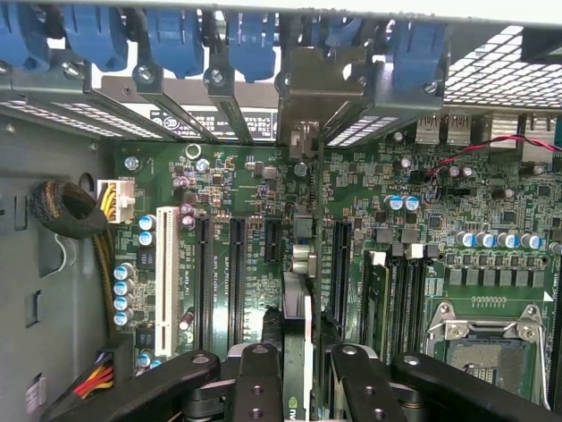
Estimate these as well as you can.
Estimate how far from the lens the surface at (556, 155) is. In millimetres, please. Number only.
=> 213
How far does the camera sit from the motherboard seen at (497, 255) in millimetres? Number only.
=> 215
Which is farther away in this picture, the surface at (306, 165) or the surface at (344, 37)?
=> surface at (306, 165)
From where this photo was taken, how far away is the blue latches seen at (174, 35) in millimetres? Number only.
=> 84
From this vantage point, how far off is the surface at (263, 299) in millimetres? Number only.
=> 213
